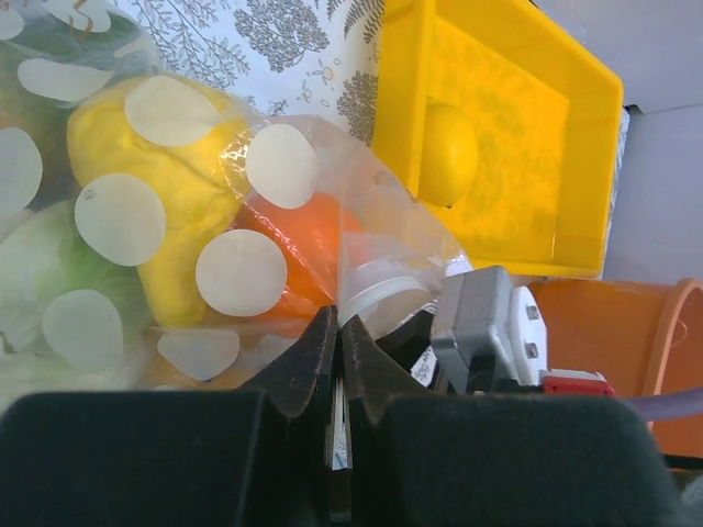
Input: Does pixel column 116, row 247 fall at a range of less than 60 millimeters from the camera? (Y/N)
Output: N
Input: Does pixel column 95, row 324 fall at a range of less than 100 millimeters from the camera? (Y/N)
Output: N
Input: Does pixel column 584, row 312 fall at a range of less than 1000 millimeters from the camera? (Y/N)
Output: Y
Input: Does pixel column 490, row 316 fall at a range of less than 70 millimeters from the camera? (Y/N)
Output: N
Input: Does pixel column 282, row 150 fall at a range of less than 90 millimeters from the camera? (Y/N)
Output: N
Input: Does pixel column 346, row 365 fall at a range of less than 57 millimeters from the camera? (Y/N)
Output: N
